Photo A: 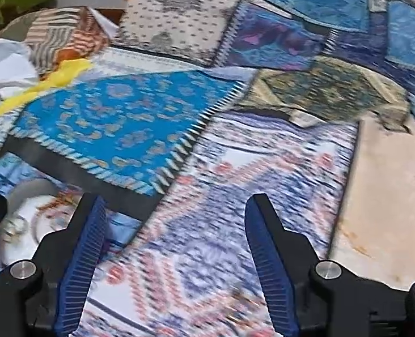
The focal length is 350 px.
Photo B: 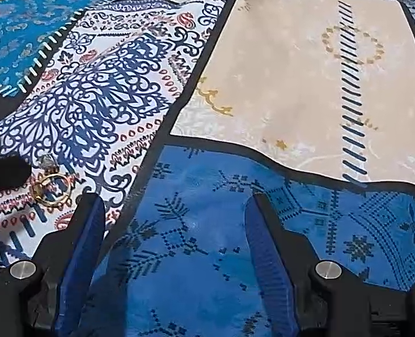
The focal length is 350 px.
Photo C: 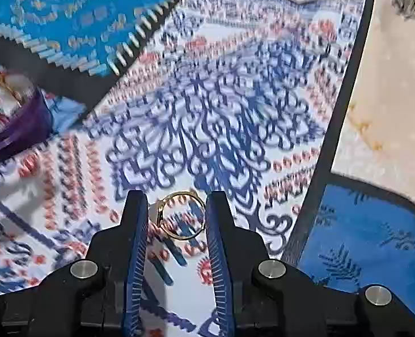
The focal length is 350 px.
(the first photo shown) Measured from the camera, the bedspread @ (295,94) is 468 mm away.
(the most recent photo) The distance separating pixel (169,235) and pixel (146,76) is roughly 145 mm.
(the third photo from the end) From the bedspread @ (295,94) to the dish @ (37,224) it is 363 mm.
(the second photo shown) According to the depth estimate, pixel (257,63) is 228 mm from the camera.
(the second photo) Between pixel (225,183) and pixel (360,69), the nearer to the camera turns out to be pixel (225,183).
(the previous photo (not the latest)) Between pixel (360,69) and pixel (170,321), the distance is 213 mm.
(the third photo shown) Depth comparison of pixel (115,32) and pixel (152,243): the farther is pixel (115,32).
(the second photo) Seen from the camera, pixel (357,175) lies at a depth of 172 mm.
